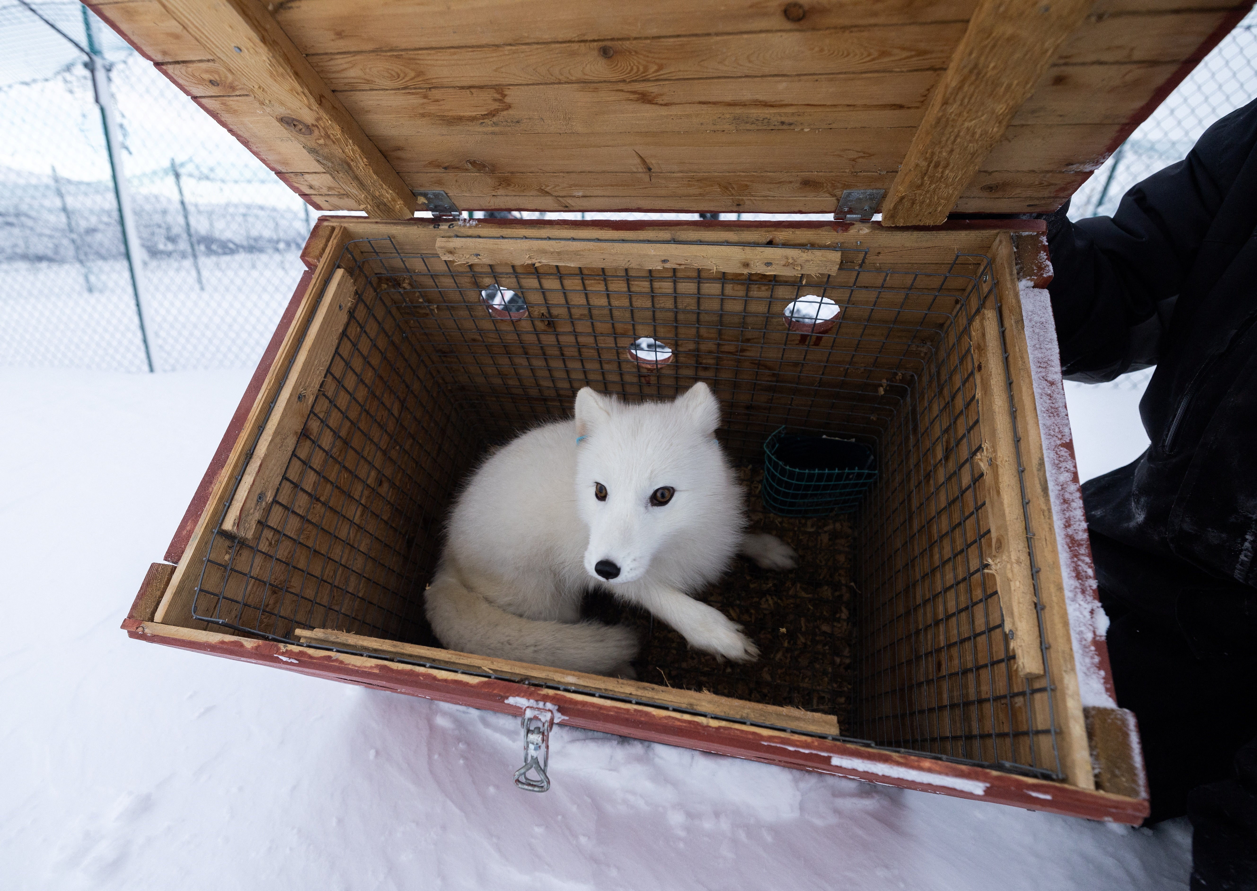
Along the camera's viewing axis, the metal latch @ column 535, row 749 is 47.8 cm out.
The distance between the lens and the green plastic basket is 89.8 cm.
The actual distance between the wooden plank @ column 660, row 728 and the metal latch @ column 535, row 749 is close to 9.5 cm.
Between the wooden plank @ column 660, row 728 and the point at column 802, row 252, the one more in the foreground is the wooden plank @ column 660, row 728.
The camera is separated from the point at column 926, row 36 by 47.2 cm.
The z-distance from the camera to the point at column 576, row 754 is 67.5 cm.
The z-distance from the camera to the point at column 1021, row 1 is 42.2 cm.
